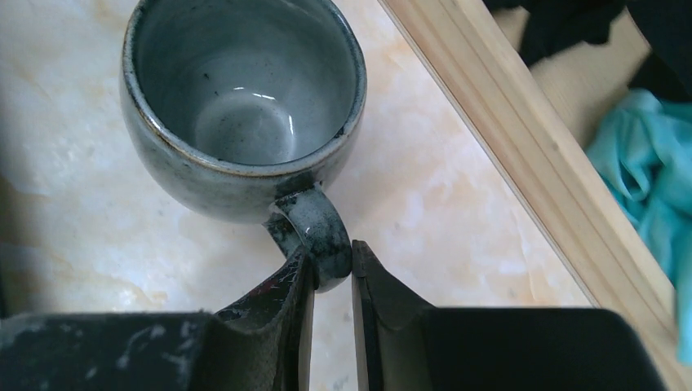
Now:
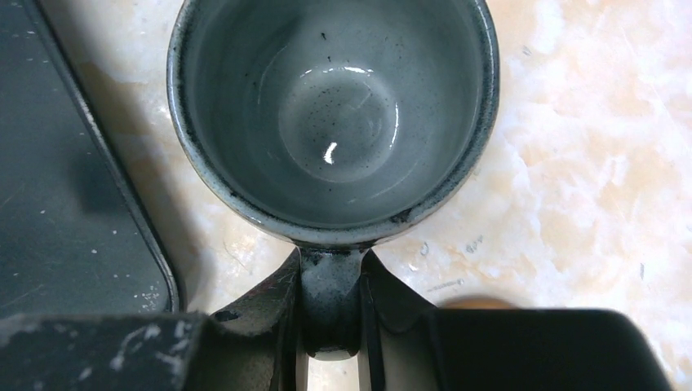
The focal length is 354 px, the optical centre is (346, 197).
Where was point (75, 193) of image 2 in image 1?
out of view
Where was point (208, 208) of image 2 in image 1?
hidden
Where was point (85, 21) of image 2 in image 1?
[2, 129]
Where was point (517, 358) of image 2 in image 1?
on the gripper
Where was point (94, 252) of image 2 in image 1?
out of view
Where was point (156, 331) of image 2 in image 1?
on the gripper
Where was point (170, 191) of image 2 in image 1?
[44, 309]
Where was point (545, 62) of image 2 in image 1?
[409, 236]
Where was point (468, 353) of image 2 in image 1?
on the gripper
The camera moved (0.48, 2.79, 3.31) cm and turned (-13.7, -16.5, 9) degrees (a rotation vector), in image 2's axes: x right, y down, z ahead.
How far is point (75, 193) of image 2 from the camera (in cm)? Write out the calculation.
Same point in image 1: out of view, so can't triangulate
Depth ~ 16.7 cm
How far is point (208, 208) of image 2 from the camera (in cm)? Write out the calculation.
Same point in image 1: hidden, so can't triangulate
Depth ~ 17.1 cm
